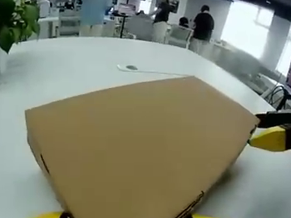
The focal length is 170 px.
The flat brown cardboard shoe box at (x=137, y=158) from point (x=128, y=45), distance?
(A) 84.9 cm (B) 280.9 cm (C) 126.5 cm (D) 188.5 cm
(A) 84.9 cm

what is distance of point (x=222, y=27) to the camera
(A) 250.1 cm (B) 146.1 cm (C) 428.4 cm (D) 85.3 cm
(C) 428.4 cm

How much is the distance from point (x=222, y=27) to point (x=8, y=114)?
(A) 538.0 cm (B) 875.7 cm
(A) 538.0 cm

